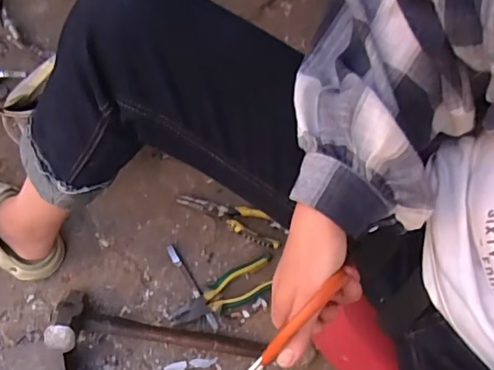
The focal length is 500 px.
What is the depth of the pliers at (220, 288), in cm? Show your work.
Opposite edges: (171, 322), (270, 253)
Physical size parallel to the image plane ≈ 19.5 cm
Size in pixels = √((270 − 171)² + (322 − 253)²) = 121 px
Distance from the camera = focal length × physical size / size in pixels = 500 × 19.5 / 121 = 80.6 cm
